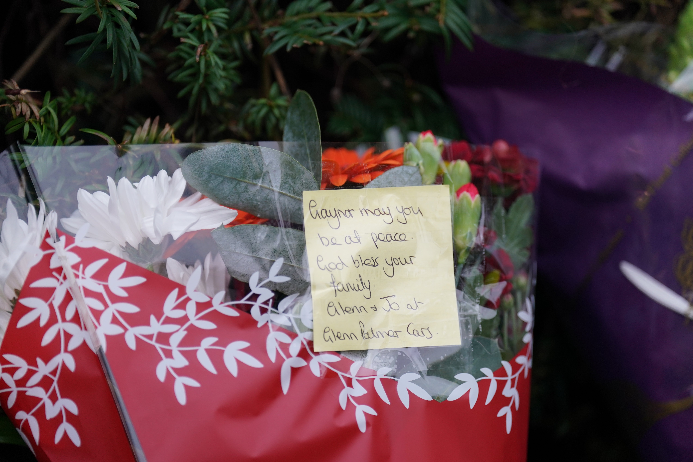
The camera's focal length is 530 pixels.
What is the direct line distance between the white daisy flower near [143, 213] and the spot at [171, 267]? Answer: 2.9 centimetres
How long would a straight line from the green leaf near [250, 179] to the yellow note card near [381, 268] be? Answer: 7.7 centimetres
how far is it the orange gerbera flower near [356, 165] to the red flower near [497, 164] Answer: 9.6 centimetres
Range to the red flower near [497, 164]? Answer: 31.5 centimetres
